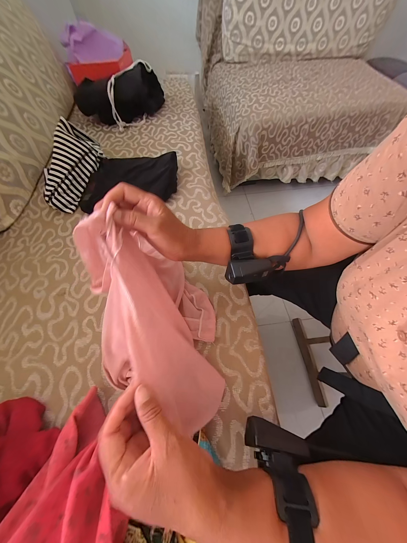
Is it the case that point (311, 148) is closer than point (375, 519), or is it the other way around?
point (375, 519)

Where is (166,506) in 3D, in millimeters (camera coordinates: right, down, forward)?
(-29, 188, 145)

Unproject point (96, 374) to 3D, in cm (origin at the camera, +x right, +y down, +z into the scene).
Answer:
(-18.4, 17.8, 31.0)

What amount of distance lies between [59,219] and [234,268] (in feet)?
1.698

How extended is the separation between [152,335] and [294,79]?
126.2 cm

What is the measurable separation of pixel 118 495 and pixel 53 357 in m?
0.267

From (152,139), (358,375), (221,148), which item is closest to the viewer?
(358,375)

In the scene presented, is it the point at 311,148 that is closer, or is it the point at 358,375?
the point at 358,375

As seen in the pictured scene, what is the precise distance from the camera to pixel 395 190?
18.6cm

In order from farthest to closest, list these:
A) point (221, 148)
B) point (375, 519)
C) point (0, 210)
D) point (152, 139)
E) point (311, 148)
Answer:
point (221, 148), point (311, 148), point (152, 139), point (0, 210), point (375, 519)

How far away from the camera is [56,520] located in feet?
0.599

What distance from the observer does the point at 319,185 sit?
1.059m

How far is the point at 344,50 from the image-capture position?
0.929m

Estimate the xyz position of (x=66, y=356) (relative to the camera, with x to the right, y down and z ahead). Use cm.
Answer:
(-24.3, 15.2, 32.1)

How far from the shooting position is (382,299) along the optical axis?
0.222 m

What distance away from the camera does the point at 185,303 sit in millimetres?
347

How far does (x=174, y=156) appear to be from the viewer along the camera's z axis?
1.713 ft

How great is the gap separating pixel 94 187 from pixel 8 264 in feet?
0.946

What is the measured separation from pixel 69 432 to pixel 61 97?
103.8 cm

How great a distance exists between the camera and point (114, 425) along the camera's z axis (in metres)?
0.168

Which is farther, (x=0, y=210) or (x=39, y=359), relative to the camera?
(x=0, y=210)

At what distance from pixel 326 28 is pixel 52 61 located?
126.0 cm

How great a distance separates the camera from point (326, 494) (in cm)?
17.5
